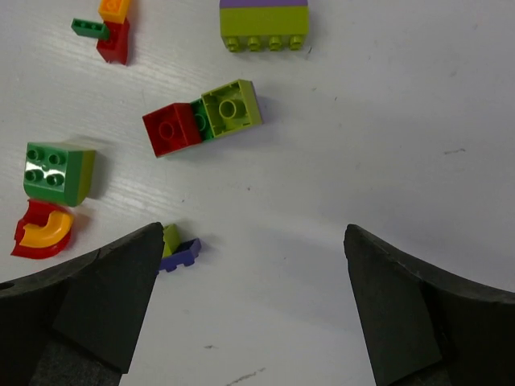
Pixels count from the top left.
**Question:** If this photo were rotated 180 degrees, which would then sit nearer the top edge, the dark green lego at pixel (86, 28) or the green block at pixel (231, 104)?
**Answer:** The green block

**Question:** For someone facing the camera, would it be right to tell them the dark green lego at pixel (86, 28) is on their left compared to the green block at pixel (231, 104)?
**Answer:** No

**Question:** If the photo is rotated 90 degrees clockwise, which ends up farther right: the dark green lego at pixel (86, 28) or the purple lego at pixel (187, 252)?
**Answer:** The dark green lego

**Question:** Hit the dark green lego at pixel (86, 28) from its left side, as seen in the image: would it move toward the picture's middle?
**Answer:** Yes

